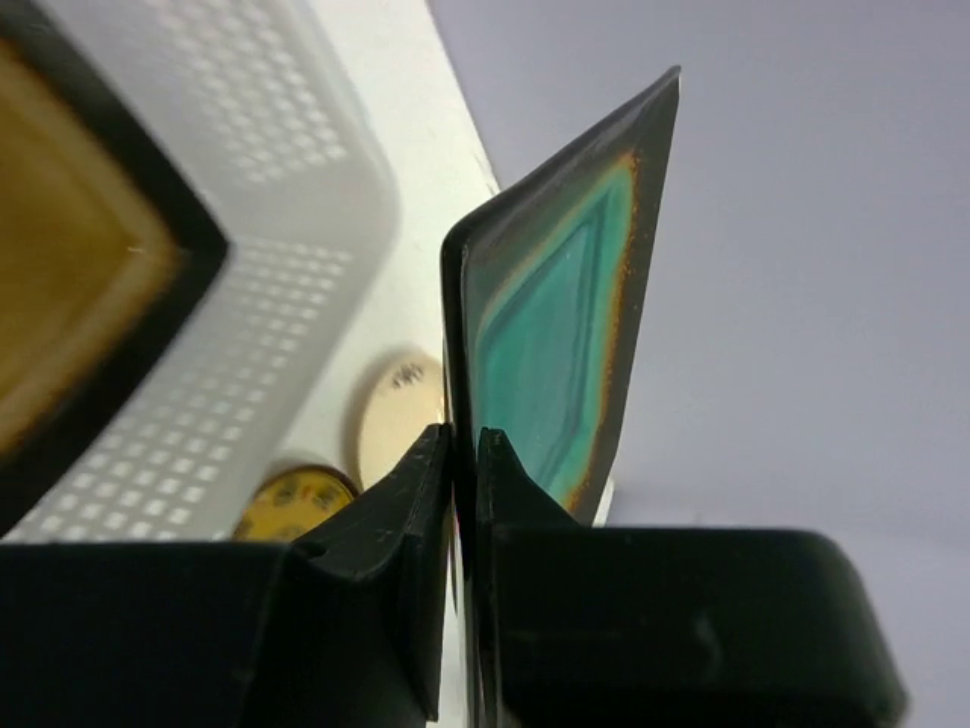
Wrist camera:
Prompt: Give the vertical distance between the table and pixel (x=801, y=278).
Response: Around 31.4 cm.

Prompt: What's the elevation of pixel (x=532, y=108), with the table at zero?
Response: Around 6.6 cm.

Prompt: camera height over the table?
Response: Around 28.4 cm.

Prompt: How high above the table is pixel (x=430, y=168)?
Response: Around 0.0 cm.

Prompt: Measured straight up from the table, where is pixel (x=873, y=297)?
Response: Around 38.0 cm.

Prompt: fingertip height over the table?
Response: Around 21.9 cm.

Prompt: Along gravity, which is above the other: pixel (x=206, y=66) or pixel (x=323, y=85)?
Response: Pixel (x=323, y=85).

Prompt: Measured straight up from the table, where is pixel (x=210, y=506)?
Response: Around 8.6 cm.

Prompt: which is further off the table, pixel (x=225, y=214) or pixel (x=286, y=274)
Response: Pixel (x=286, y=274).

